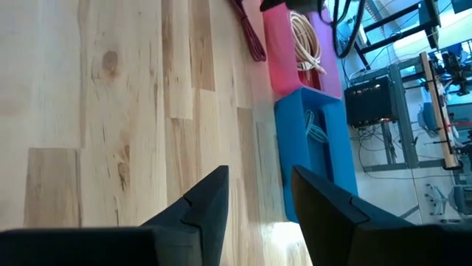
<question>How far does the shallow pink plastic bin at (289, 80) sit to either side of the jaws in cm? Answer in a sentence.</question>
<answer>The lateral shift required before the jaws line up with the shallow pink plastic bin is 8.0 cm to the right.</answer>
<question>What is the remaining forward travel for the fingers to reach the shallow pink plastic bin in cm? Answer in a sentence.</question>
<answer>Along the tool axis, the shallow pink plastic bin sits beyond the tool tip by 36.3 cm.</answer>
